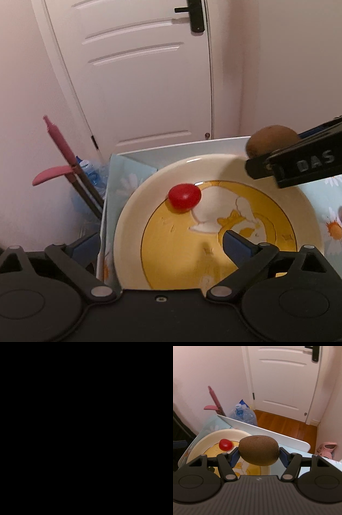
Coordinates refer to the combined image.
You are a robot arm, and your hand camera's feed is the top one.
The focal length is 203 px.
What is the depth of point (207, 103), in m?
1.110
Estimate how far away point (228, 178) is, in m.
0.238
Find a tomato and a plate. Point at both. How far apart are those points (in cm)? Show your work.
Tomato: at (184, 197), depth ≈ 21.1 cm
Plate: at (131, 206), depth ≈ 20.6 cm
Gap across the image ≈ 5.6 cm
Depth gap = 21.1 − 20.6 = 0.5 cm
Straight-line distance = √(gap across the image² + depth gap²) = √(5.6² + 0.5²) = 5.6 cm
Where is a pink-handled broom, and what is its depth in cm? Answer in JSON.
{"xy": [62, 144], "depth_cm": 34.1}
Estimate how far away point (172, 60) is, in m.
0.906
